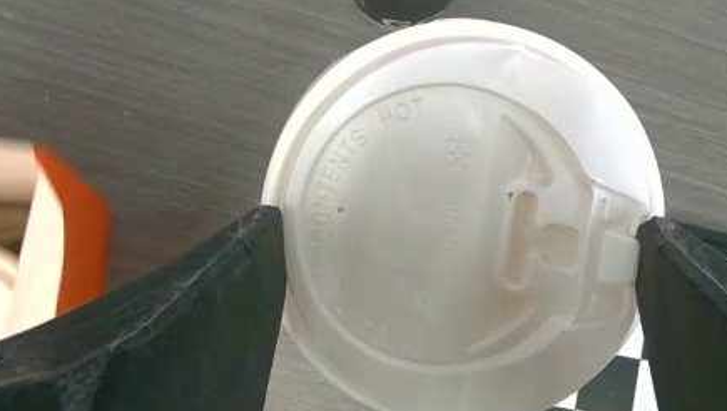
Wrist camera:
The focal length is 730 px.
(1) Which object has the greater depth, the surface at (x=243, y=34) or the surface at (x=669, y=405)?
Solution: the surface at (x=243, y=34)
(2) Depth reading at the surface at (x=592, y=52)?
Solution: 0.459 meters
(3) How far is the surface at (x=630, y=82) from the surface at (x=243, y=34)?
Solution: 0.251 meters
